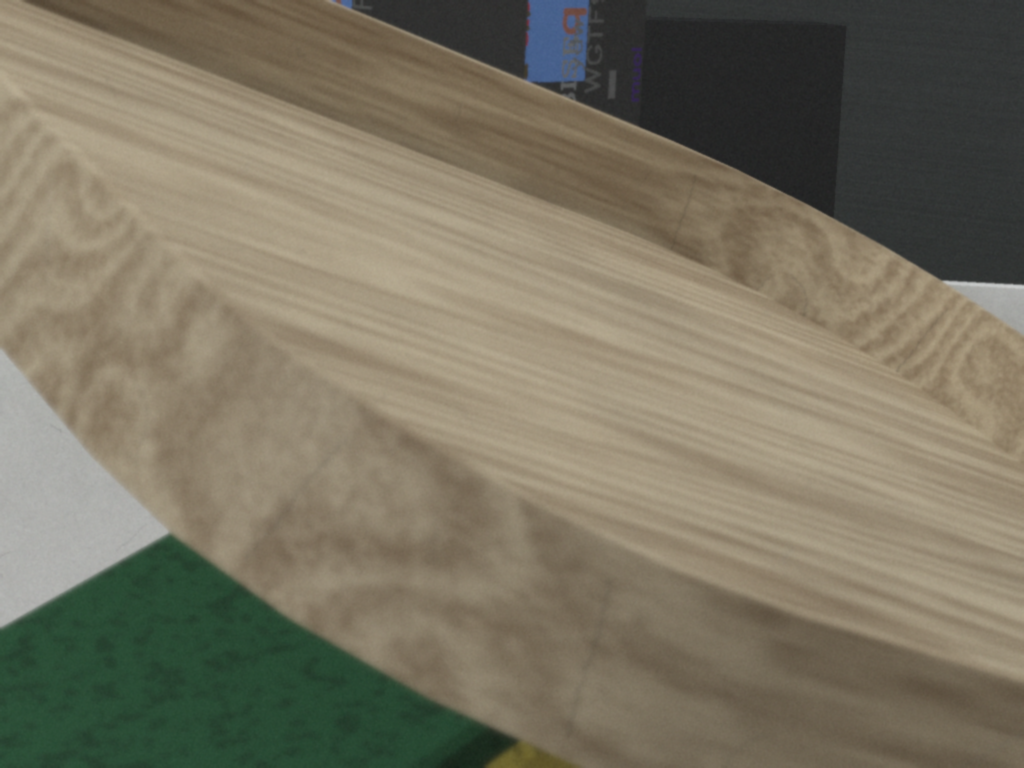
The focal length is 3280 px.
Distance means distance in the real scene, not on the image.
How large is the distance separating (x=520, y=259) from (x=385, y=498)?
203 millimetres

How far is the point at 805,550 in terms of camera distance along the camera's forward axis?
0.407 m

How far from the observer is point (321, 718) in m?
0.348

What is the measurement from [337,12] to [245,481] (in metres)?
0.229

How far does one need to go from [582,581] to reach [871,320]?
285 mm

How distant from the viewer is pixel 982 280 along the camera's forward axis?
141.32 inches

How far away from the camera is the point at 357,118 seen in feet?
1.728

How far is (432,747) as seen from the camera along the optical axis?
1.114ft

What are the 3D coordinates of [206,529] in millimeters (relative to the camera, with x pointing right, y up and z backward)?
(-28, -13, -299)

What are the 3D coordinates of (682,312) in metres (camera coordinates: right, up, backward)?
(0.027, 0.011, -0.519)

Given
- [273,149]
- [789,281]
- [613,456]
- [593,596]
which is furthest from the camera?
[789,281]

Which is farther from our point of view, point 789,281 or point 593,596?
point 789,281

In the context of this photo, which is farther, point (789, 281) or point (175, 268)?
point (789, 281)

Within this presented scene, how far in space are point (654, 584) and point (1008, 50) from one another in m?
3.314

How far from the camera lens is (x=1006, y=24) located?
3542mm

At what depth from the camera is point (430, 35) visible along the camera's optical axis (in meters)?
0.643

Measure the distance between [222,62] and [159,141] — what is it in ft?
0.225

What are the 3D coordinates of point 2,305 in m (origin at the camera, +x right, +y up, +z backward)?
(-0.051, 0.008, -0.331)

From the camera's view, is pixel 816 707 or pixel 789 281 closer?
pixel 816 707

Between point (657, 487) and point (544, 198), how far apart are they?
16.0 centimetres

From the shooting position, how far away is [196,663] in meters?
0.362

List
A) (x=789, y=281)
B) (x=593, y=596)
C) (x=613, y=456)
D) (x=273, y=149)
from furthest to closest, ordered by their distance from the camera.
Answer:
1. (x=789, y=281)
2. (x=273, y=149)
3. (x=613, y=456)
4. (x=593, y=596)

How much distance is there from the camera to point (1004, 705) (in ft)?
1.043
